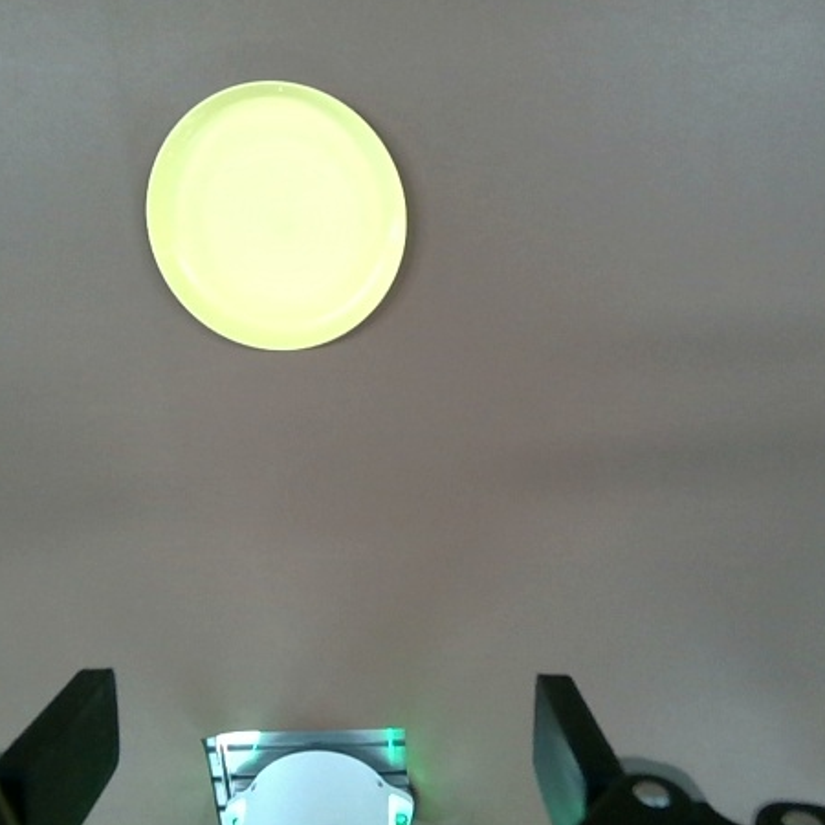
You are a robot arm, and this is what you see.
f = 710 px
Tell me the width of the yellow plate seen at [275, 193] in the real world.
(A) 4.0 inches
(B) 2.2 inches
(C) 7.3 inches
C
